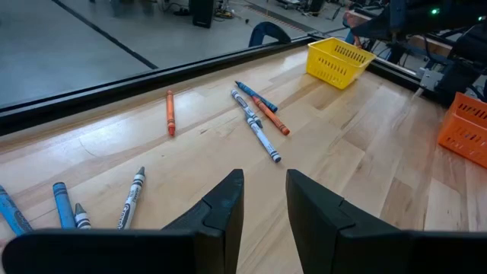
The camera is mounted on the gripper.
The way the blue crayon at (x=65, y=210) must go, vertically in the frame, to land at the red-orange crayon at (x=262, y=106) is up.
the red-orange crayon at (x=262, y=106) is the destination; in depth from the camera, the blue crayon at (x=65, y=210) goes farther
Answer: to be horizontally centred in the photo, the blue crayon at (x=65, y=210) moves right.
In this photo, the way the red-orange crayon at (x=262, y=106) must go, left or right, to reach the blue crayon at (x=65, y=210) is left.
